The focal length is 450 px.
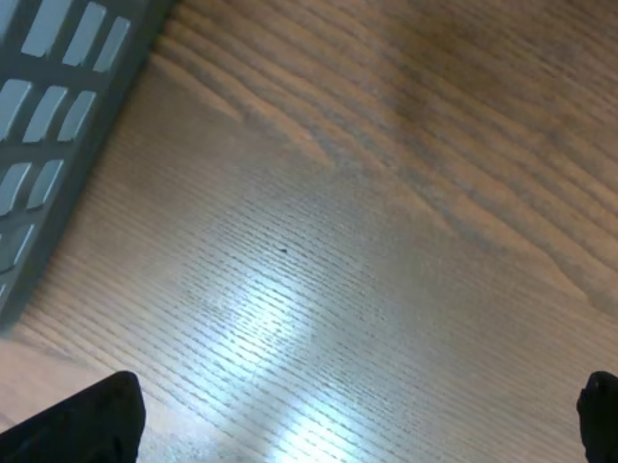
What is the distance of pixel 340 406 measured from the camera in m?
0.28

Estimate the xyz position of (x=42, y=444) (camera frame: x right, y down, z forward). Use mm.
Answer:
(-39, 32, 71)

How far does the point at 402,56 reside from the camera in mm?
241

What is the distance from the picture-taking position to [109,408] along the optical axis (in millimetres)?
87

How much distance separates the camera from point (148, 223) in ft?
0.92

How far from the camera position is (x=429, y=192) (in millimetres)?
249

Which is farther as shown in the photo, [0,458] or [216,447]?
[216,447]

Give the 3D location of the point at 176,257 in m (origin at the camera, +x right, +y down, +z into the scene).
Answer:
(-0.079, 0.016, 0.281)

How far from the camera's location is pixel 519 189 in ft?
0.79

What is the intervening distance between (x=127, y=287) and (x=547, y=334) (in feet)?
0.83

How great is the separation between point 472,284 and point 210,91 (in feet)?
0.61

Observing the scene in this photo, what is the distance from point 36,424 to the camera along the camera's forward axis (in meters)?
0.07

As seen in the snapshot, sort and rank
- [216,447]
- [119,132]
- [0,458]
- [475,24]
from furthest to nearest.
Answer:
[216,447] > [119,132] > [475,24] > [0,458]

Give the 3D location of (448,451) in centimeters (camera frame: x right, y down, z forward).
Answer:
(8.7, 13.7, 27.0)

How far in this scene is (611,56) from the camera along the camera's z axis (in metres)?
0.22

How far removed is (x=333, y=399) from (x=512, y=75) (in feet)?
0.70

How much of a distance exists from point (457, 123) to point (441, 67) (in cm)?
3.1

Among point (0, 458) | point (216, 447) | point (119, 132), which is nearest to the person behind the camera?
point (0, 458)

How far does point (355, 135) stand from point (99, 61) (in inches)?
5.00

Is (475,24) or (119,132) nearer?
(475,24)

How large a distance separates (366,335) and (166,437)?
0.491 ft

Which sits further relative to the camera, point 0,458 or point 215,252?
point 215,252

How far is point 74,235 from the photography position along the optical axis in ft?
0.95
